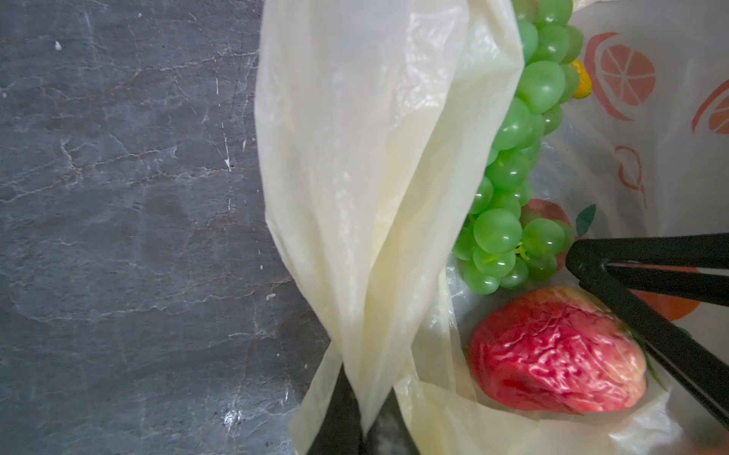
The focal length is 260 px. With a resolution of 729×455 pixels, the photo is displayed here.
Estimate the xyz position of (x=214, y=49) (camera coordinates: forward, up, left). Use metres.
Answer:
(0.143, 0.088, 0.084)

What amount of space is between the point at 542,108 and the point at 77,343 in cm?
22.2

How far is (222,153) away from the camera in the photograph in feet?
0.444

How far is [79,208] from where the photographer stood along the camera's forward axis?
121mm

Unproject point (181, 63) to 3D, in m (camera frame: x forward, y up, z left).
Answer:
(0.139, 0.079, 0.100)

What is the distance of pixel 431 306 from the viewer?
13.5 centimetres

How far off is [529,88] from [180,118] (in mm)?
165

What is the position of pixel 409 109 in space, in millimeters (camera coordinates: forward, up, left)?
(59, 24, -11)

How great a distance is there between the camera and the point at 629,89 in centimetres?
18.9

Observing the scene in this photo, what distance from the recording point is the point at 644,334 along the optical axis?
0.097 m

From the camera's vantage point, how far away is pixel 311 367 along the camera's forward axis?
0.128m

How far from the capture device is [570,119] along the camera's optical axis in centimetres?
17.5

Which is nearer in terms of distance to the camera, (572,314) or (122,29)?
(572,314)

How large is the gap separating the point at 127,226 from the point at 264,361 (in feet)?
0.297

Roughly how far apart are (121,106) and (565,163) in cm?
26.3

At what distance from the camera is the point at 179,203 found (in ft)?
0.422

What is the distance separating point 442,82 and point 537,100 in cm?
6.5

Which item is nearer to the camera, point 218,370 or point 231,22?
point 218,370

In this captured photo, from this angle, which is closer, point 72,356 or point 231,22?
point 72,356

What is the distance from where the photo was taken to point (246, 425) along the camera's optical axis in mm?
120

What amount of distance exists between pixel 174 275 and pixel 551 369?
0.580 ft
